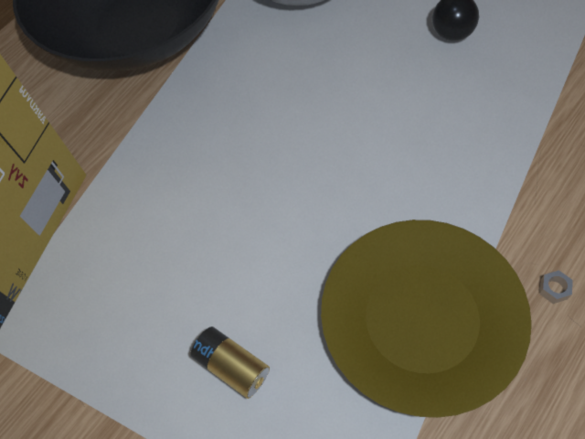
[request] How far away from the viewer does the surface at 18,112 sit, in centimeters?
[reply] 43.4 cm.
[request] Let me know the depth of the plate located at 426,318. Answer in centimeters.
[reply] 45.0 cm.
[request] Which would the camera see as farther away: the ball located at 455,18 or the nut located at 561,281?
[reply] The ball.
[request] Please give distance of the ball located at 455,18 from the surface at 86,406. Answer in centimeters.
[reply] 42.3 cm.
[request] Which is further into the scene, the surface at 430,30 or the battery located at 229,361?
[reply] The surface at 430,30.
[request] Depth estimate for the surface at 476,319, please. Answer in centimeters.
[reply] 44.6 cm.
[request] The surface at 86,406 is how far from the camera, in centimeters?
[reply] 44.6 cm.
